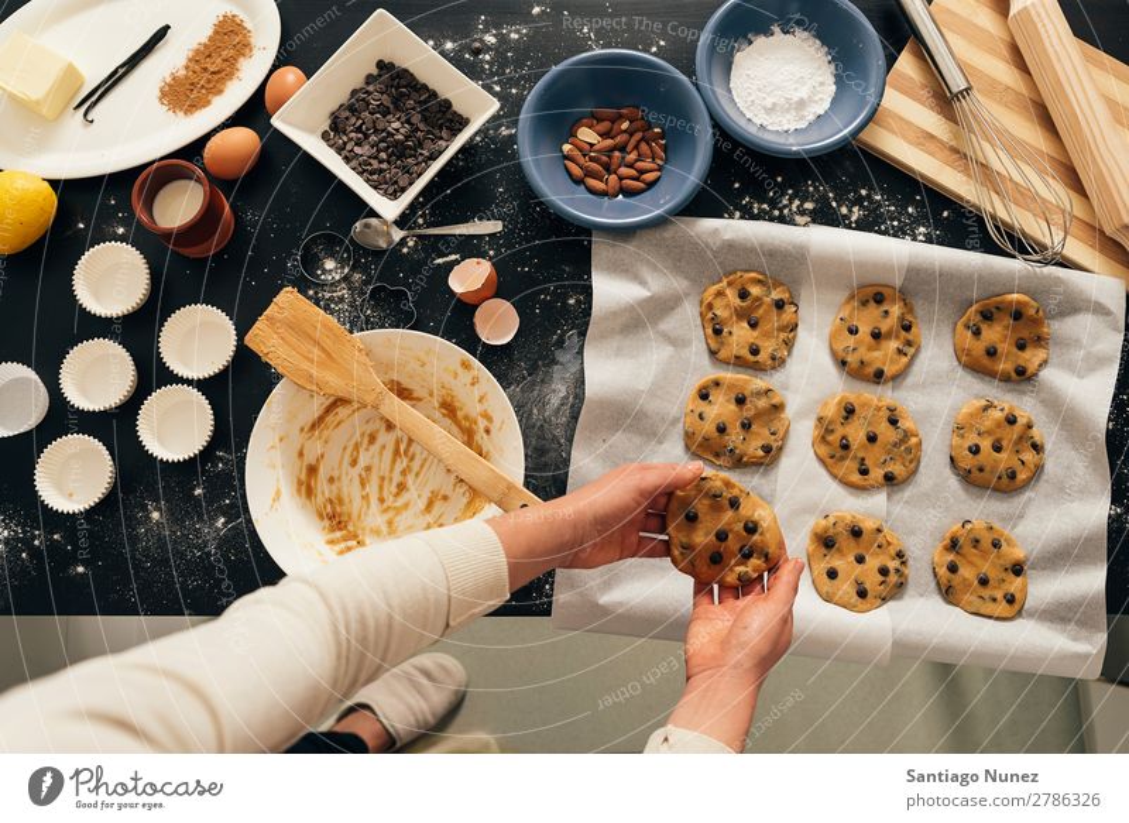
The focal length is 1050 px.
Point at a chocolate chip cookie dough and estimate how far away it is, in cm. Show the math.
Position in the image: (723, 532)
Opposite edges: (671, 499), (774, 565)
Apparent size = sqrt((774 - 671)^2 + (565 - 499)^2) = 122 px
True size: about 10.3 cm
Depth = focal length * true size / apparent size = 1050 * 10.3 / 122 = 88.6 cm
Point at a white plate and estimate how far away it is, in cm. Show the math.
Position in the image: (373, 453)
Opposite edges: (251, 518), (500, 386)
Apparent size = sqrt((500 - 251)^2 + (518 - 386)^2) = 282 px
True size: about 23.8 cm
Depth = focal length * true size / apparent size = 1050 * 23.8 / 282 = 88.6 cm
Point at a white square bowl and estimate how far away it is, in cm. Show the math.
Position in the image: (353, 74)
Opposite edges: (280, 130), (466, 76)
Apparent size = sqrt((466 - 280)^2 + (130 - 76)^2) = 194 px
True size: about 16.2 cm
Depth = focal length * true size / apparent size = 1050 * 16.2 / 194 = 87.7 cm
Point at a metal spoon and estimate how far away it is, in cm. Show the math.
Position in the image: (394, 235)
Opposite edges: (353, 235), (501, 226)
Apparent size = sqrt((501 - 353)^2 + (235 - 226)^2) = 148 px
True size: about 12.8 cm
Depth = focal length * true size / apparent size = 1050 * 12.8 / 148 = 90.8 cm
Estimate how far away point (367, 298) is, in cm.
90.7
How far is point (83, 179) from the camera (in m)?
0.917
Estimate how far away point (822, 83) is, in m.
0.890
